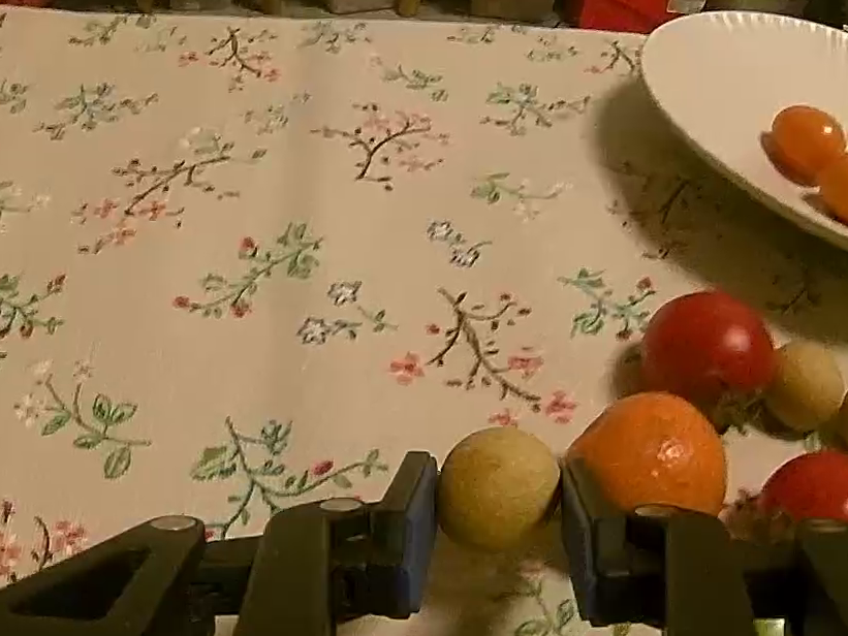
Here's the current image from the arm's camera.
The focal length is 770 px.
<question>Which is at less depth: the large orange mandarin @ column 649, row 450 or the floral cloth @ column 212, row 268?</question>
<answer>The large orange mandarin is closer.</answer>
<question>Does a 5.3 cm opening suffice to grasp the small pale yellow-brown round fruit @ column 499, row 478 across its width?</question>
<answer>Yes</answer>
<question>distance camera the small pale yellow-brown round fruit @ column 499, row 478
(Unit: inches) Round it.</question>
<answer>Estimated at 6 in.</answer>
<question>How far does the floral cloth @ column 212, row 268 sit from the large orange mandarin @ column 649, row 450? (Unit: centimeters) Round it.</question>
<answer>About 16 cm, straight-line.</answer>
